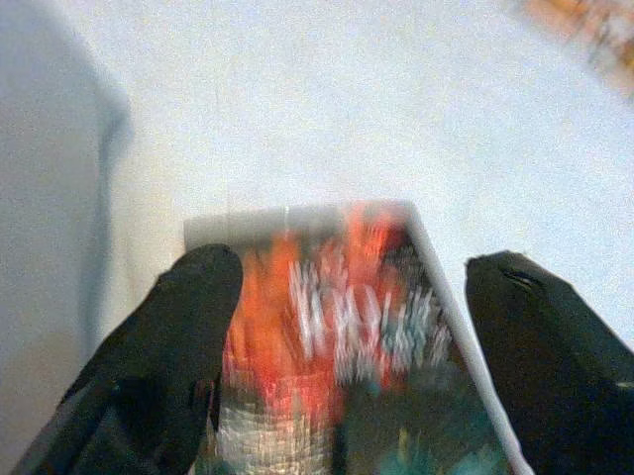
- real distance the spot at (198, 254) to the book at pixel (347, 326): 14 centimetres
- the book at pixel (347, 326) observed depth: 22 centimetres
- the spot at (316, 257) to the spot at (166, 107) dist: 18 centimetres
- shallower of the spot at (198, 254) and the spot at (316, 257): the spot at (198, 254)
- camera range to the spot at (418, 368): 22 centimetres
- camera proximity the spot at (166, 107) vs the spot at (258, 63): the spot at (166, 107)
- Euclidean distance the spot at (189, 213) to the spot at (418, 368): 17 centimetres
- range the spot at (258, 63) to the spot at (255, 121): 10 centimetres
